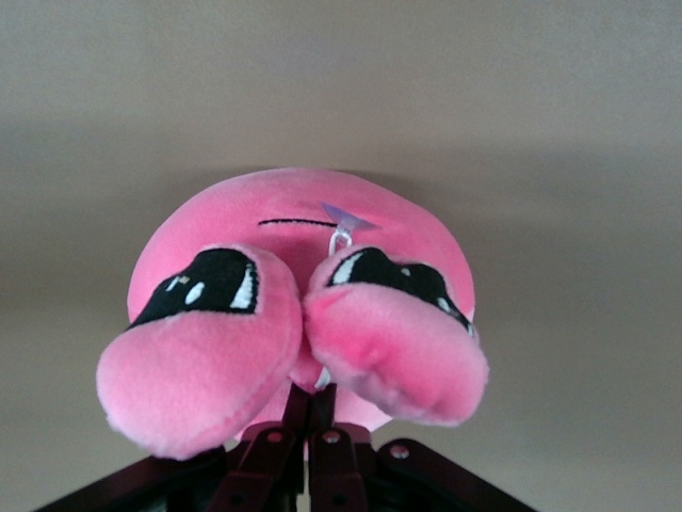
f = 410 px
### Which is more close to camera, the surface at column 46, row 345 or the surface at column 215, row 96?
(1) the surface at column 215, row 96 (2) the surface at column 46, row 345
1

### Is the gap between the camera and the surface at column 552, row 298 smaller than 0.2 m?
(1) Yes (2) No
2

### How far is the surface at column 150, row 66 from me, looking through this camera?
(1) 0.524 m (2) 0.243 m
2

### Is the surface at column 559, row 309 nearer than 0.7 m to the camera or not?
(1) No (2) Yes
2

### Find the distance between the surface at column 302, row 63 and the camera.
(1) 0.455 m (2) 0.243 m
2

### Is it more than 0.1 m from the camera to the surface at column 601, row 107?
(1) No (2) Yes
2

